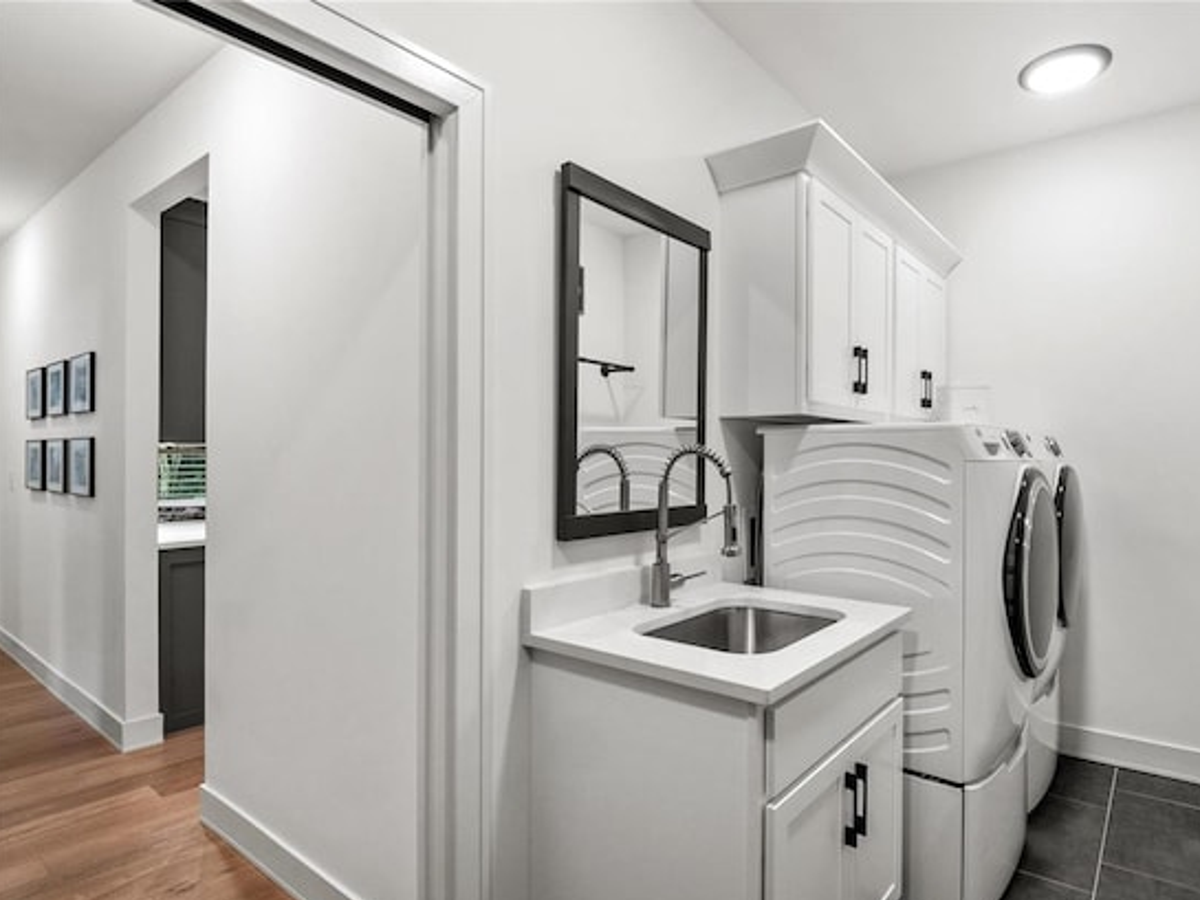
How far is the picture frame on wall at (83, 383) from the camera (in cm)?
328.9
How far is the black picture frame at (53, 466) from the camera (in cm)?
360.7
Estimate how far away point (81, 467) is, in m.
3.28
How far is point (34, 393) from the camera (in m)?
3.88
